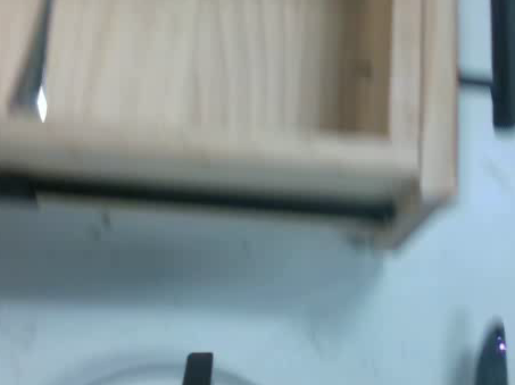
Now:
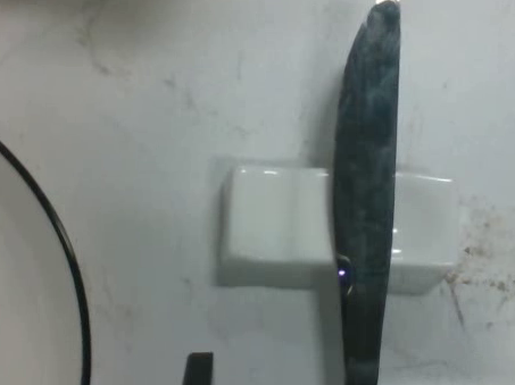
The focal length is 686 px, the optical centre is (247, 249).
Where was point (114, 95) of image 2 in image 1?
[331, 368]
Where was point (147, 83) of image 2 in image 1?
[350, 360]
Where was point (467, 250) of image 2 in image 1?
out of view
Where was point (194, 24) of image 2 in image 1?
[374, 322]
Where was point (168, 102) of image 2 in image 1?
[363, 372]
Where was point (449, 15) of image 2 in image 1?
out of view
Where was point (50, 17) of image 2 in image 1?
[291, 321]
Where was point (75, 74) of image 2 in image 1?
[308, 356]
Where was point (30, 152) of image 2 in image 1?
out of view
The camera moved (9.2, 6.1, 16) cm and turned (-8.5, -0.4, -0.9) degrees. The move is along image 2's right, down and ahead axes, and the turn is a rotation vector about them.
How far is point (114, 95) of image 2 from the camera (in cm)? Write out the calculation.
Match in image 1: (331, 368)
Lens distortion: small
Corrected for the turn = (331, 368) rotated by (8.5, 0.4, 0.9) degrees = (334, 266)
Parallax in x = 334 - 114 = 220 px
Pixels from centre = 334 - 247 = 87 px
Depth = (focal length * move right - pixels from centre * move ahead) / parallax = (686 * 9.2 - 87 * 16) / 220 = (6311.2 - 1392) / 220 = 4919.2 / 220 = 22.4 cm
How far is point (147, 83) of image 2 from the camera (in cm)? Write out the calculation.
Match in image 1: (350, 360)
Lens distortion: small
Corrected for the turn = (350, 360) rotated by (8.5, 0.4, 0.9) degrees = (353, 259)
Parallax in x = 353 - 147 = 206 px
Pixels from centre = 353 - 247 = 106 px
Depth = (focal length * move right - pixels from centre * move ahead) / parallax = (686 * 9.2 - 106 * 16) / 206 = (6311.2 - 1696) / 206 = 4615.2 / 206 = 22.4 cm
